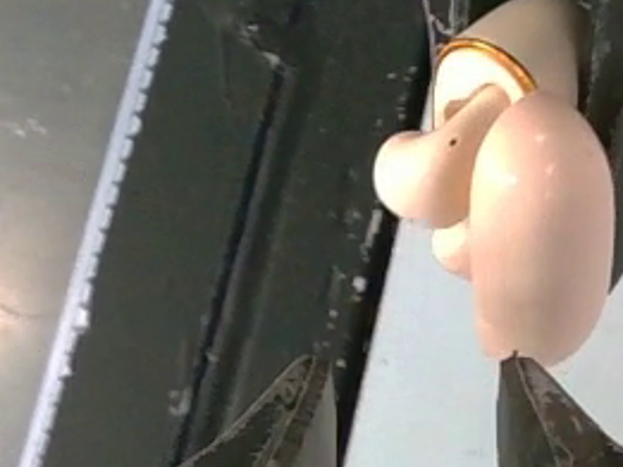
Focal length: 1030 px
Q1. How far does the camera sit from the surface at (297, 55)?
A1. About 45.3 centimeters from the camera.

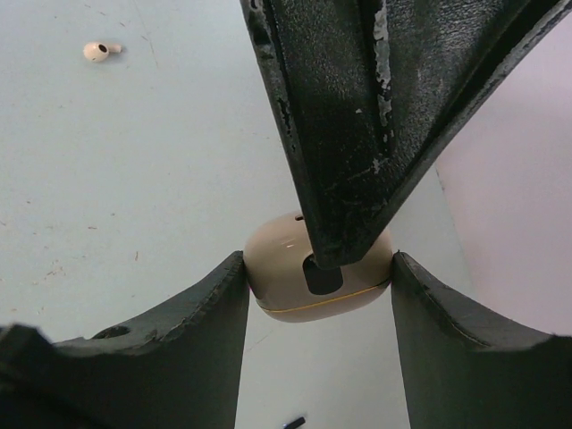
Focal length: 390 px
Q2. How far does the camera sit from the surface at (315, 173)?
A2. About 9.1 centimeters from the camera.

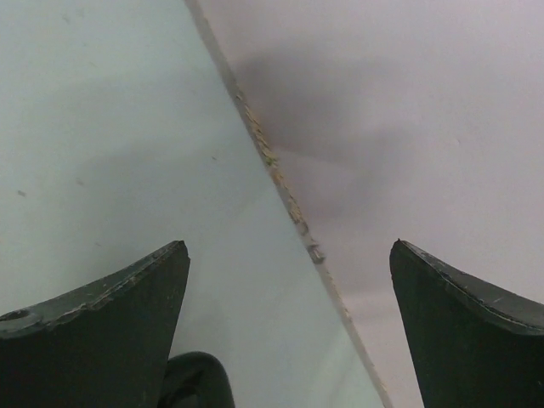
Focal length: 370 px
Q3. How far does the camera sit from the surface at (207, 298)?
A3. About 17.4 centimeters from the camera.

